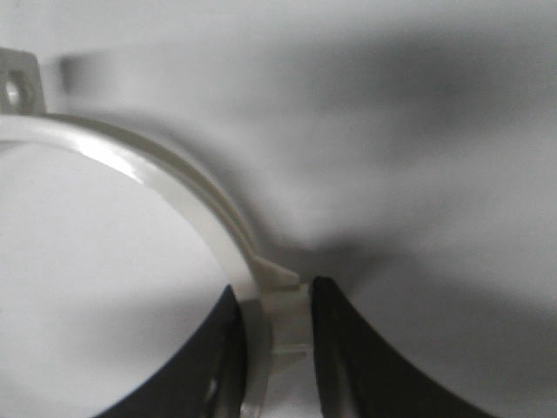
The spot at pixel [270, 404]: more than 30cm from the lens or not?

No.

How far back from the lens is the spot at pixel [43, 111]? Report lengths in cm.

About 11.0cm.

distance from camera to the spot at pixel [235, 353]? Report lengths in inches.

The spot at pixel [235, 353] sits about 3.3in away.

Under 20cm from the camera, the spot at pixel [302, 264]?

Yes.

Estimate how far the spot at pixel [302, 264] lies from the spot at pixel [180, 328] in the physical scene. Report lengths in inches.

Best guess: 1.7in.

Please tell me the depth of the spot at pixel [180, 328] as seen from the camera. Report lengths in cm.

Around 13.3cm.

